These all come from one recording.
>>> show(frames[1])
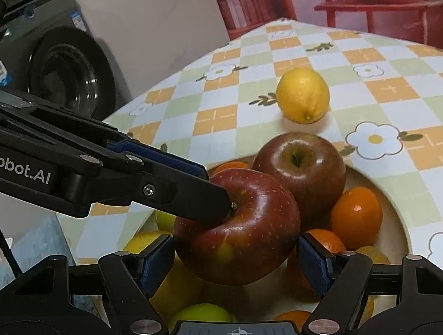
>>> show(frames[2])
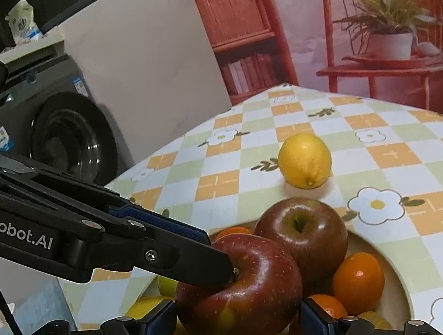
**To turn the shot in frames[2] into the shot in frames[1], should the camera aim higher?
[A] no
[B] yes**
[A]

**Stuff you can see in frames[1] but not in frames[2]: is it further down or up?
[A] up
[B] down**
[B]

